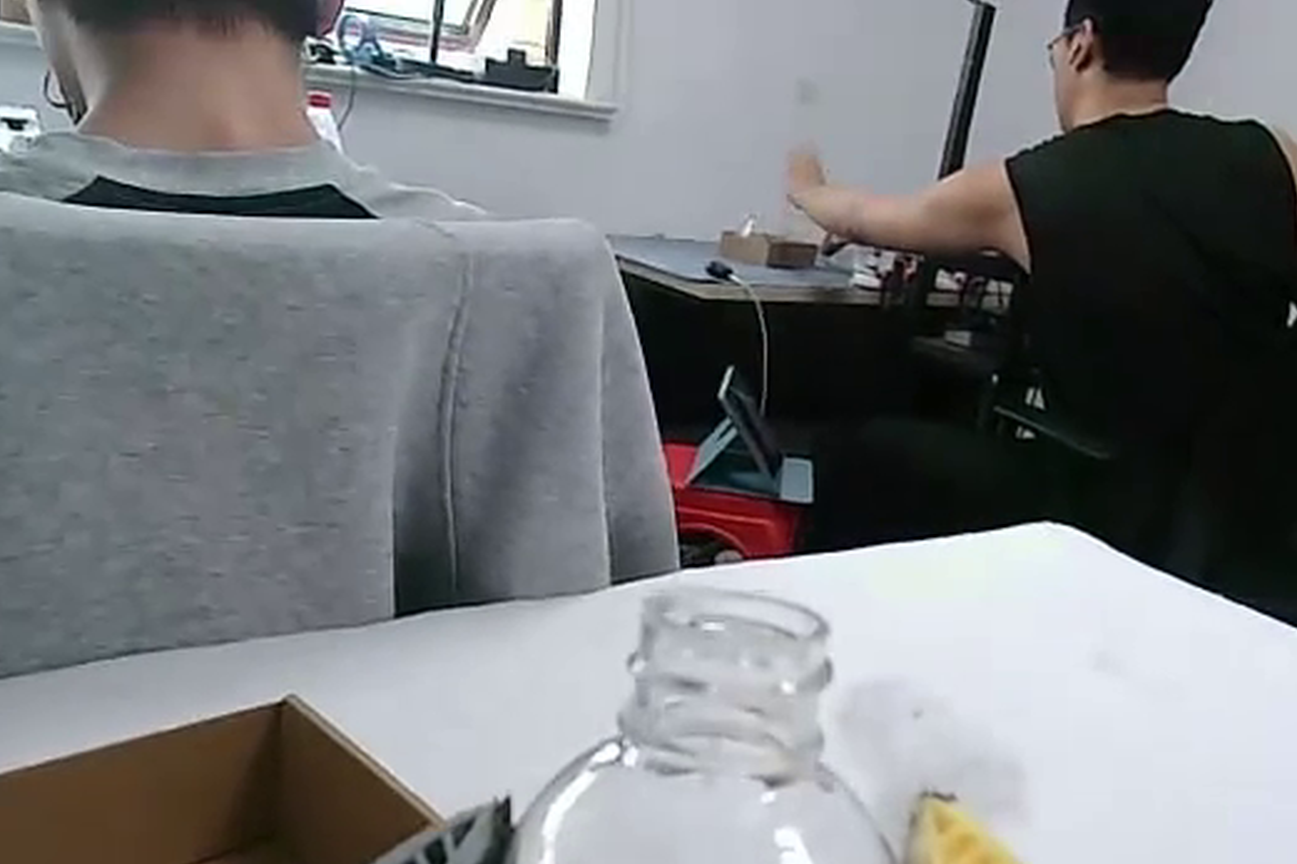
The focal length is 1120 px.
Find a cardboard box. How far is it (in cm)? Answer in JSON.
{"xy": [770, 250], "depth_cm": 236.8}
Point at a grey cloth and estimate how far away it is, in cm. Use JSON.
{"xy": [133, 432], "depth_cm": 42.8}
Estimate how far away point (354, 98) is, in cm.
221.1
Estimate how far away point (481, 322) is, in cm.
51.5
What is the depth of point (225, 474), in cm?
45.3
